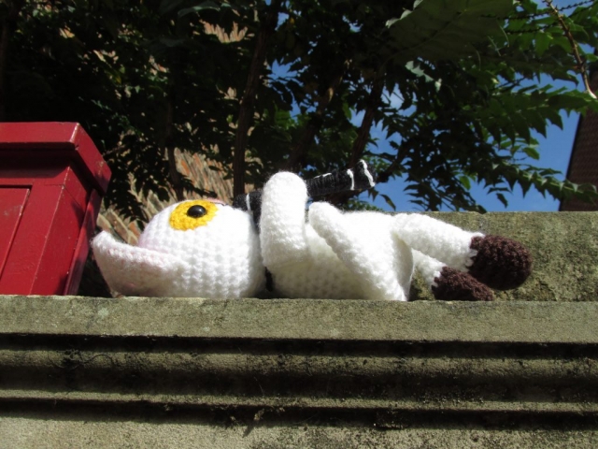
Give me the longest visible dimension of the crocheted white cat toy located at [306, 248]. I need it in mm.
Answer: 250 millimetres
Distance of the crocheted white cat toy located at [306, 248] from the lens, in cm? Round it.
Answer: 50 centimetres
